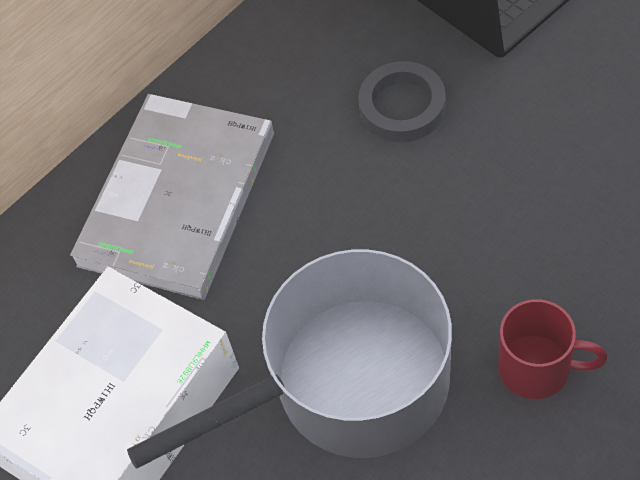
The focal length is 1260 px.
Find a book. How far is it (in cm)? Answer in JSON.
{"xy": [174, 195], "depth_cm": 154.0}
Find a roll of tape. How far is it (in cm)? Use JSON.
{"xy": [398, 76], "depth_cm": 161.5}
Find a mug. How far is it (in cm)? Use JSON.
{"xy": [540, 344], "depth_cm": 141.9}
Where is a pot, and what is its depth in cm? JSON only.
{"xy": [344, 359], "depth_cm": 143.4}
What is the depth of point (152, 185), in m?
1.55
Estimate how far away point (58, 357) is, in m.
1.37
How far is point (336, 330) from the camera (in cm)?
145.3
